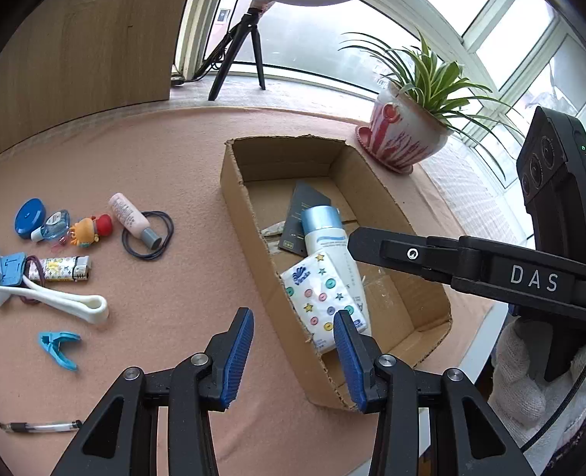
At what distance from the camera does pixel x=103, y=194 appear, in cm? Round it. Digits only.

20

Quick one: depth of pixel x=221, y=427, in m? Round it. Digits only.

0.14

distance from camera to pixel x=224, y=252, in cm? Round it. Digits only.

22

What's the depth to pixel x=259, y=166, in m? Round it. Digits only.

0.26

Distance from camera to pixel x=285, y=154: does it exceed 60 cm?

Nope

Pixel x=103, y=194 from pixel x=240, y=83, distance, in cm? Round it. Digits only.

38

